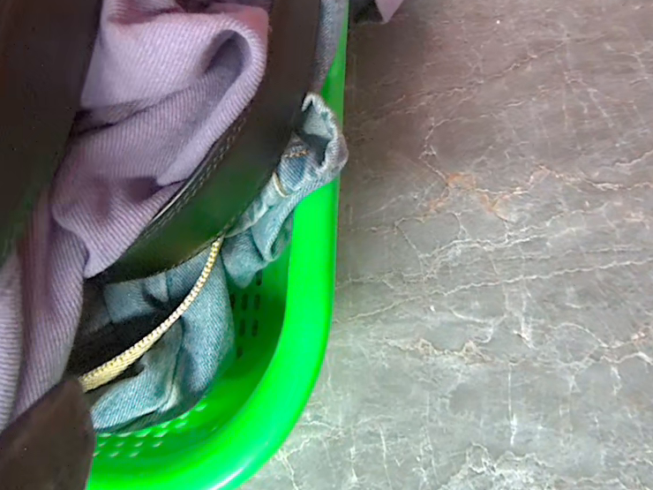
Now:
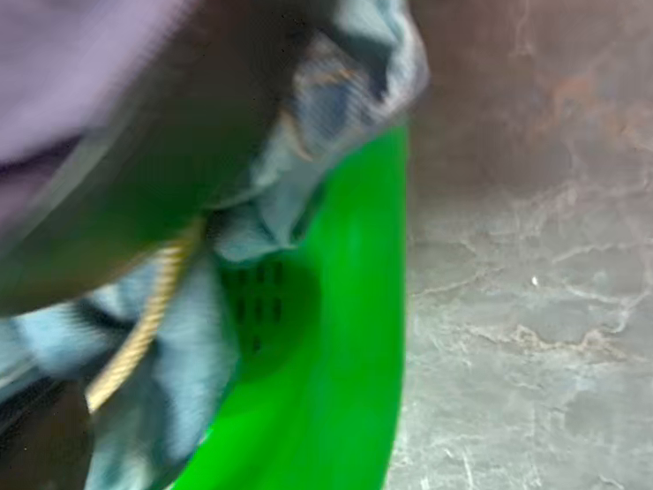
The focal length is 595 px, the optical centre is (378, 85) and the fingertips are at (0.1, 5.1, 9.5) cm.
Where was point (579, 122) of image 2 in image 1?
[464, 201]
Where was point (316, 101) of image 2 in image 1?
[289, 166]
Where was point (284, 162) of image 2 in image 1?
[271, 199]
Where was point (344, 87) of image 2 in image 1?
[303, 159]
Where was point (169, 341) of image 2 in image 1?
[194, 320]
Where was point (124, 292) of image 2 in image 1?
[169, 284]
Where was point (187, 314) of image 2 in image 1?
[206, 302]
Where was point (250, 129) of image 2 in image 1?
[261, 177]
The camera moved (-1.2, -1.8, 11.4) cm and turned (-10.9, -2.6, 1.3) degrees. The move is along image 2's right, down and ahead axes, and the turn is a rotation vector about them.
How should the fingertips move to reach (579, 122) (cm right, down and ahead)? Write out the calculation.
Same point in image 1: (464, 201)
Lens distortion: small
With the camera's turn undone = (464, 201) rotated by (10.9, 2.6, -1.3) degrees = (491, 85)
Shift in x = 491 - 579 = -88 px
Pixels from centre = 491 - 378 = 113 px
Depth = (focal length · move right - pixels from centre · move ahead) / shift = (595 · (-1.2) - 113 · 11.4) / (-88) = (-714 - 1288.2) / (-88) = -2002.2 / (-88) = 22.8 cm
Right of the camera = (x - centre x) · depth / focal length = (579 - 378) · 22.8 / 595 = 7.7 cm
Down from the camera = (y - centre y) · depth / focal length = (122 - 85) · 22.8 / 595 = 1.4 cm
Offset = (right, down, depth) - fingertips = (7.7, 1.4, 22.8) - (0.1, 5.1, 9.5) = (7.6, -3.7, 13.3) cm
Would the fingertips close on that exact spot? no
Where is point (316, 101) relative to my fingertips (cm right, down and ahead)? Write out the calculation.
Same point in image 1: (289, 166)
Lens distortion: small, but non-square pixels can throw off triangulation
Estimated depth ≈ 12.1 cm
Right of the camera = (x - centre x) · depth / focal length = (316 - 378) · 12.1 / 595 = -1.3 cm
Down from the camera = (y - centre y) · depth / focal length = (101 - 85) · 12.1 / 595 = 0.3 cm
Offset = (right, down, depth) - fingertips = (-1.3, 0.3, 12.1) - (0.1, 5.1, 9.5) = (-1.4, -4.8, 2.6) cm
Would the fingertips close on that exact spot? no
